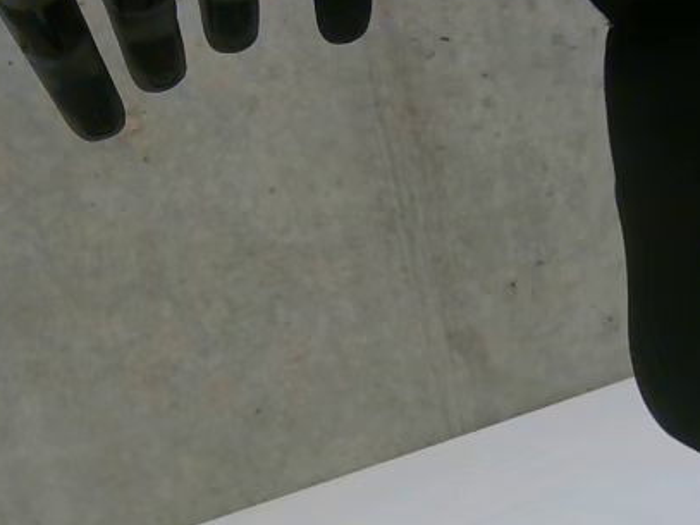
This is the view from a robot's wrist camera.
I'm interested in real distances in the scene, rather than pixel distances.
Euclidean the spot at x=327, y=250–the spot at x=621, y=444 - 35 centimetres
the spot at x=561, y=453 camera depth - 66 centimetres
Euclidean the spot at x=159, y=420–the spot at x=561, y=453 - 41 centimetres
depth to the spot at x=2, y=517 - 66 centimetres
